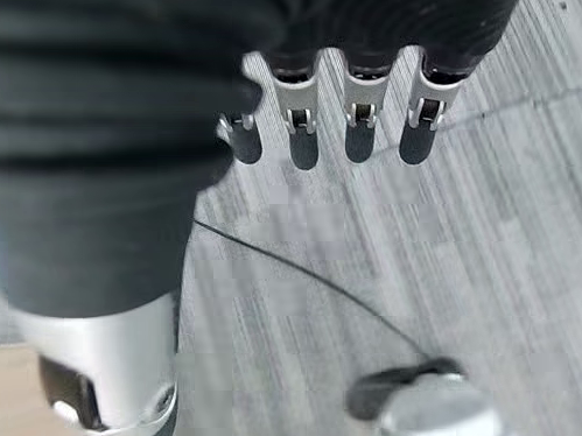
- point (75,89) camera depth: 1.8 inches
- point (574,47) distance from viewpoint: 25.1 inches
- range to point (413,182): 24.6 inches
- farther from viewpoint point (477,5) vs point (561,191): point (561,191)
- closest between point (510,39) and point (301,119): point (301,119)
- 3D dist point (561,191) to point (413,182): 9.2 inches
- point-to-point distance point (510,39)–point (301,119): 25.7 inches
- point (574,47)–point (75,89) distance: 32.2 inches
